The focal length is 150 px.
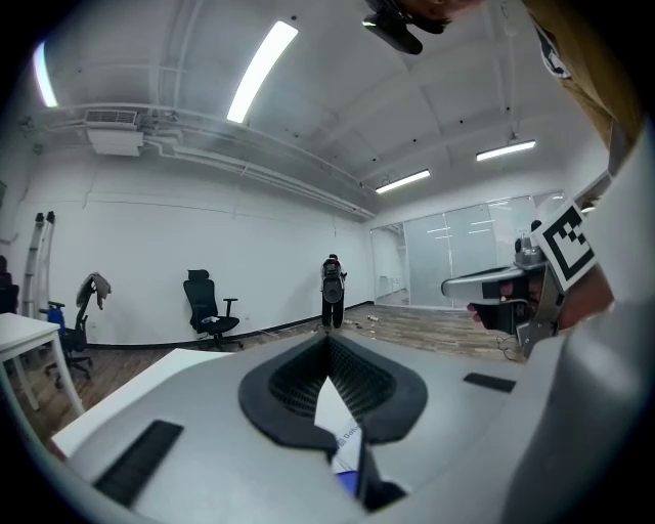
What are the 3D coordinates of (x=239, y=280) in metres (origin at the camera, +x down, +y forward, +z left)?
(0.346, 2.339, 1.406)

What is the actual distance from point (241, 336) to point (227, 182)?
2636 mm

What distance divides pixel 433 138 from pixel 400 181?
1.257 metres

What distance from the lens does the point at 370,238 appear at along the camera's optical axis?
4.909 metres

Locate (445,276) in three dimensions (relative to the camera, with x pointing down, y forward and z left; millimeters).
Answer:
(421, 3270, -2981)

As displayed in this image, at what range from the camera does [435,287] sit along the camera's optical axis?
3430mm

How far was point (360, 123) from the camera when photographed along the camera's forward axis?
234.3cm

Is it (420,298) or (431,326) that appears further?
(420,298)

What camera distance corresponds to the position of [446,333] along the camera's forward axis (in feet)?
6.574

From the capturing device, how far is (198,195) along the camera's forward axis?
6.327 ft

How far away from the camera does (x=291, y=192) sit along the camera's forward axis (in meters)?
3.210

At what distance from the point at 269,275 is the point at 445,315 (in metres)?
3.799

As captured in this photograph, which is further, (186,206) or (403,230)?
(403,230)

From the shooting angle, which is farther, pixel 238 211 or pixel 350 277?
pixel 350 277

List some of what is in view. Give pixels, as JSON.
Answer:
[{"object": "pack", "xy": [342, 438]}]

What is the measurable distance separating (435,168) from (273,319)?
5.465 metres

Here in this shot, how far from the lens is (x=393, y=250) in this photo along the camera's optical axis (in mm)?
4394

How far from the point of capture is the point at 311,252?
11.293 feet
